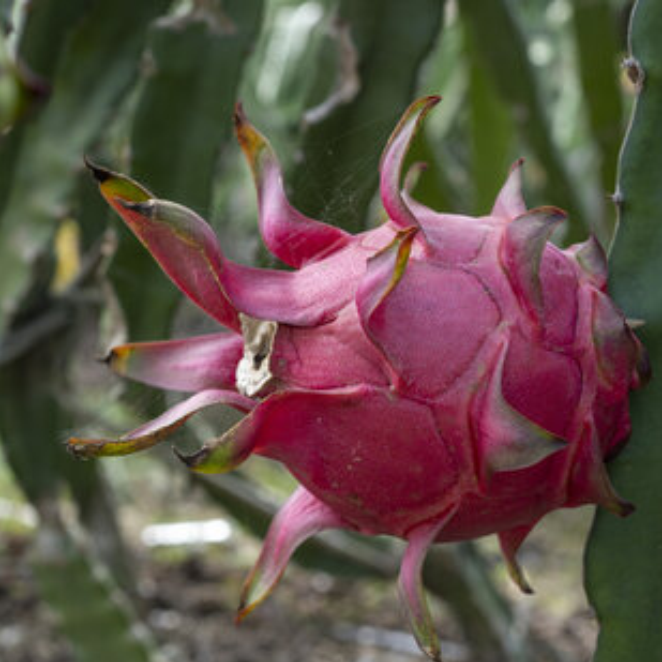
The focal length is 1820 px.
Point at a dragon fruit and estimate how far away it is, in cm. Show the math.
Pixel: (390, 367)
Endpoints: (108, 200), (626, 427)
Size in pixels = sqrt((626 - 108)**2 + (427 - 200)**2) = 566 px
Actual size ~ 14.0 cm
Distance from the camera = focal length * actual size / size in pixels = 1820 * 14.0 / 566 = 45.0 cm
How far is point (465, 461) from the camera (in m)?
0.443
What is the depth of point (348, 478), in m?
0.451
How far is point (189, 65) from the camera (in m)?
0.628
